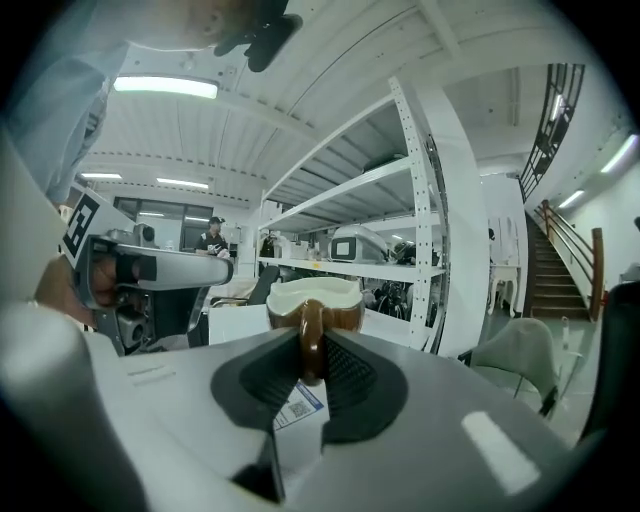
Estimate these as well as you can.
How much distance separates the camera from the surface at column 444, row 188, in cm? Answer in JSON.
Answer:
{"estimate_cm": 78}
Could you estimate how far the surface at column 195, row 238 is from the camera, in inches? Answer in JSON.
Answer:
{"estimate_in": 158}
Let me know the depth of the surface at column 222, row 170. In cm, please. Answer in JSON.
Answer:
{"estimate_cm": 275}
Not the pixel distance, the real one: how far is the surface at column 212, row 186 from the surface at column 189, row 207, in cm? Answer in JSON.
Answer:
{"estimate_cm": 135}
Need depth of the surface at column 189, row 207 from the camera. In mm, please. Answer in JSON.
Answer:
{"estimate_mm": 3894}
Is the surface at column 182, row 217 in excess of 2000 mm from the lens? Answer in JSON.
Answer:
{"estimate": true}
